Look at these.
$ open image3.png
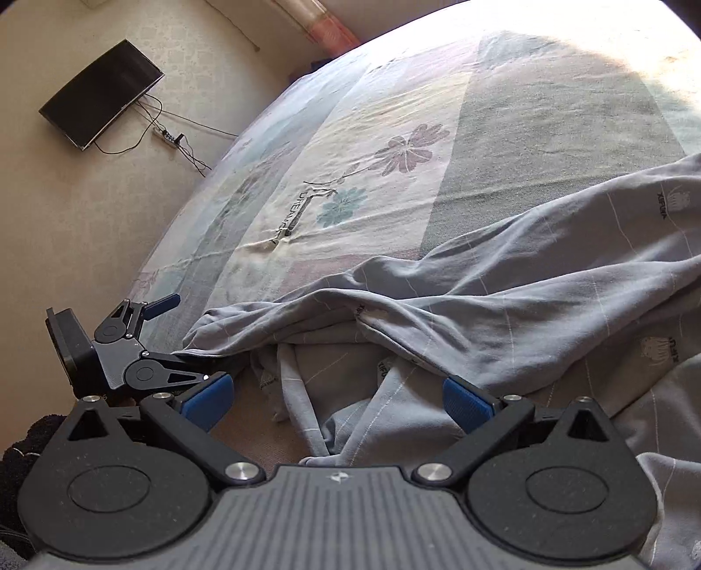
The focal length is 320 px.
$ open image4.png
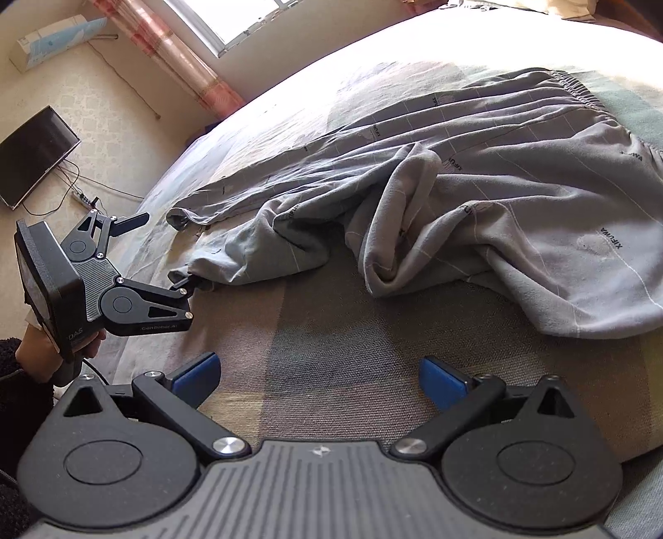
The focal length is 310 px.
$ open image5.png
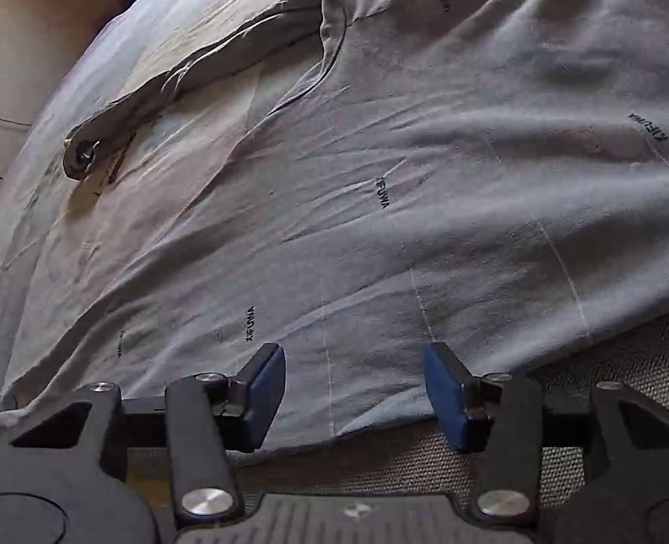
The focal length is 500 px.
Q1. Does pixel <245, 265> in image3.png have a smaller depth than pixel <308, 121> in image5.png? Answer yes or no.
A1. No

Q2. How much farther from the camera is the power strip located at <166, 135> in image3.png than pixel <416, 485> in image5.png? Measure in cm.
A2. 146.7 cm

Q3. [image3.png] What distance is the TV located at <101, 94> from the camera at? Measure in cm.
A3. 118.8 cm

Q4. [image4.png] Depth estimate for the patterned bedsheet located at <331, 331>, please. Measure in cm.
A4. 21.3 cm

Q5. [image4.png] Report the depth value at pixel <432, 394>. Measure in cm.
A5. 11.7 cm

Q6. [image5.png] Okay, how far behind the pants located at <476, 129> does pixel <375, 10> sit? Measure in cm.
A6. 7.3 cm

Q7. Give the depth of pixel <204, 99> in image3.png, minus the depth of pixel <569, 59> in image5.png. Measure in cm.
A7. 160.3 cm

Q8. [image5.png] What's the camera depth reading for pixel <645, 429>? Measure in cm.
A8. 7.3 cm

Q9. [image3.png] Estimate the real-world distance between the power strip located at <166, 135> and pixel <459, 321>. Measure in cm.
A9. 210.7 cm

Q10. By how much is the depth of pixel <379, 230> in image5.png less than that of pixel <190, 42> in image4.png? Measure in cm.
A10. 168.9 cm

